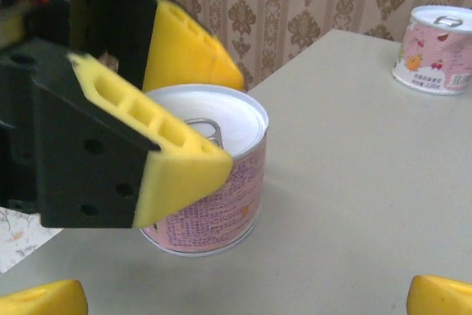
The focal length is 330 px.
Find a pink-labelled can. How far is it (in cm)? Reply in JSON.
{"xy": [445, 39], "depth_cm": 28.5}
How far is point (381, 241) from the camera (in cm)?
18.3
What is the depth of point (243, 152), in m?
0.142
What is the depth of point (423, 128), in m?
0.272
